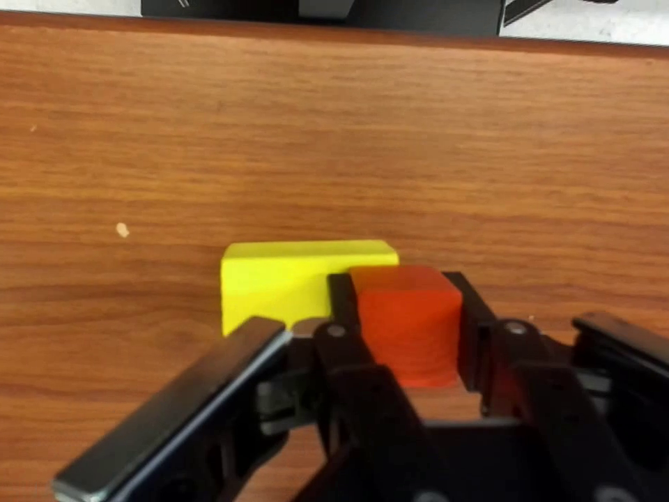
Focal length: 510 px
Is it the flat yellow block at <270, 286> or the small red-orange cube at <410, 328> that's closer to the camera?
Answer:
The small red-orange cube.
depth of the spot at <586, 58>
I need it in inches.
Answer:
7.9 in.
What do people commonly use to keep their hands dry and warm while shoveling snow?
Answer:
Waterproof gloves
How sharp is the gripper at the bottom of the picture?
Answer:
Somewhat blurry
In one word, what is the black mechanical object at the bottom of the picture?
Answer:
Gripper
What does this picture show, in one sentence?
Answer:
A black robotic gripper holds a red-orange cube beside a yellow block on a wooden surface.
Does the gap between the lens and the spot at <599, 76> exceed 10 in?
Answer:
No.
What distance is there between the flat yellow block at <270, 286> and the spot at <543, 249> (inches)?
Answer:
4.6 in.
